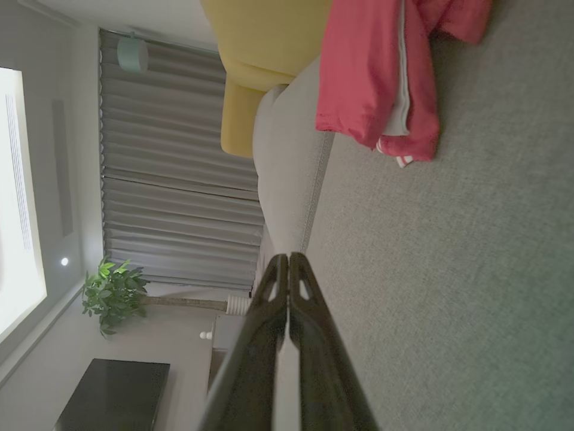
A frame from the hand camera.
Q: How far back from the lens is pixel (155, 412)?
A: about 7.3 feet
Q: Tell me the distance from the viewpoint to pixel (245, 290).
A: about 13.9 feet
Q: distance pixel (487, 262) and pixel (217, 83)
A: about 12.2 feet
